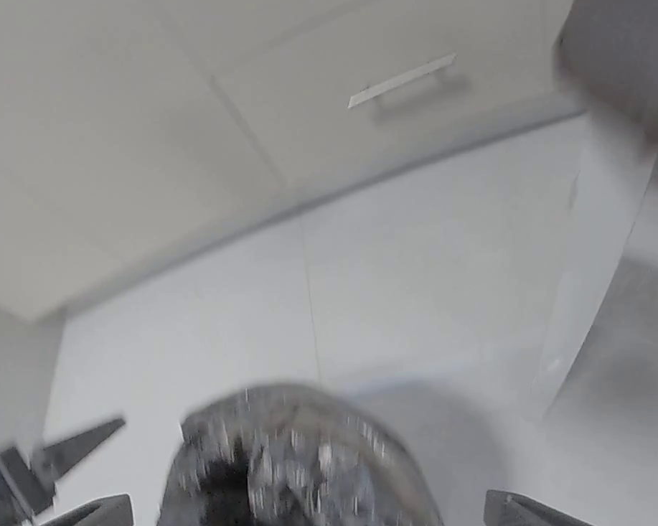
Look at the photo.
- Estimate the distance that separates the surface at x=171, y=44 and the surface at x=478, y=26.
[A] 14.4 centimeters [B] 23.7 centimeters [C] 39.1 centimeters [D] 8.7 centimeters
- C
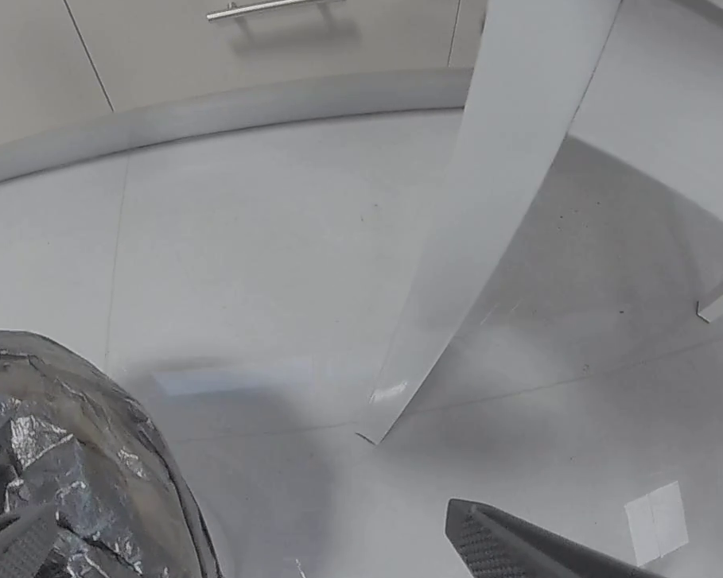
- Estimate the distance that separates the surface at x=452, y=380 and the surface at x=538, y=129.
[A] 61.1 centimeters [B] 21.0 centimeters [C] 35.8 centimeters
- C
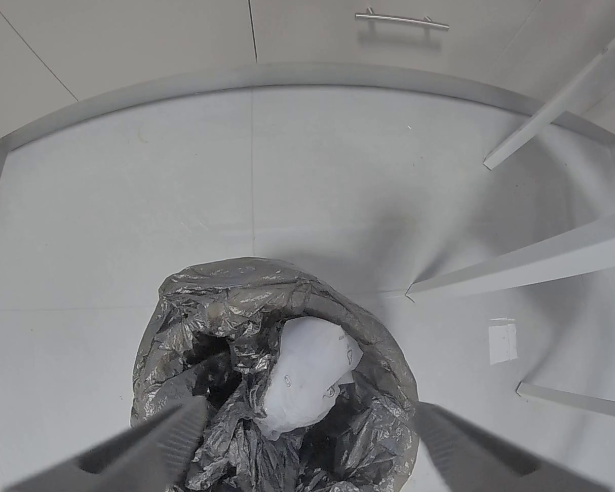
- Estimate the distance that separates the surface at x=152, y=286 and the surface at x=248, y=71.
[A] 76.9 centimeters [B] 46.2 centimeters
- B
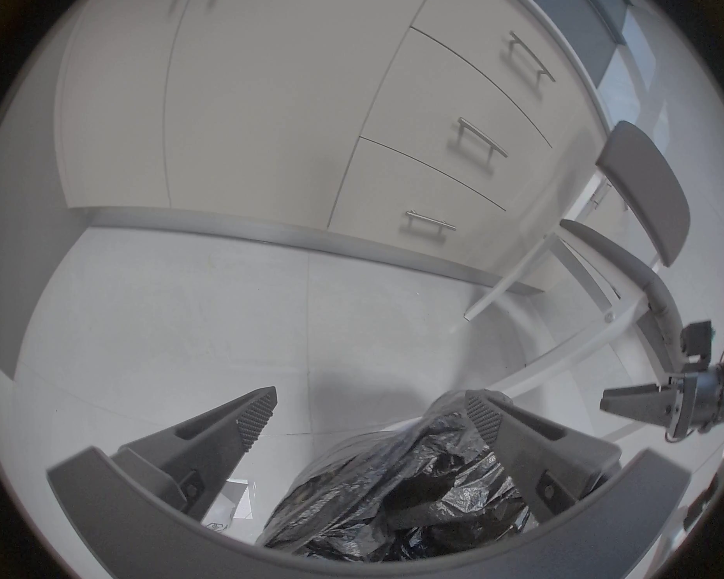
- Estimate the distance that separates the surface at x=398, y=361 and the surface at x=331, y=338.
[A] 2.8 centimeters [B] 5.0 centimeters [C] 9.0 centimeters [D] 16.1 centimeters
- D
